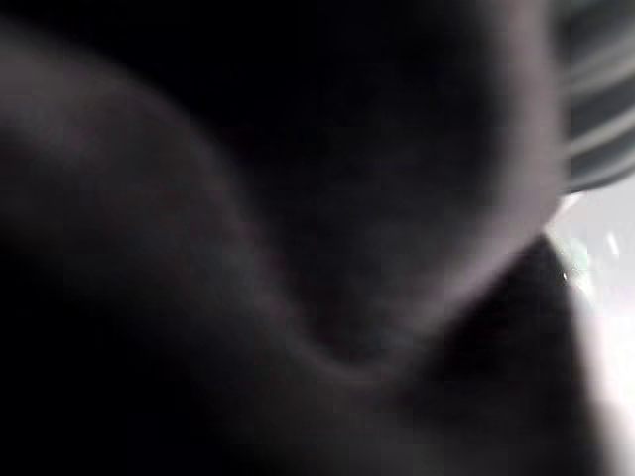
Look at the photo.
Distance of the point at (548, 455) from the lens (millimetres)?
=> I'd estimate 62 mm.
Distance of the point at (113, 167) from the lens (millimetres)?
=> I'd estimate 53 mm.
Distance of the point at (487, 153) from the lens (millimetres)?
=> I'd estimate 80 mm.
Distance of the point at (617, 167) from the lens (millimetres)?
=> I'd estimate 142 mm.
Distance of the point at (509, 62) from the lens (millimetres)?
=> I'd estimate 75 mm.
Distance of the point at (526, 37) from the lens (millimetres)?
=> I'd estimate 68 mm.
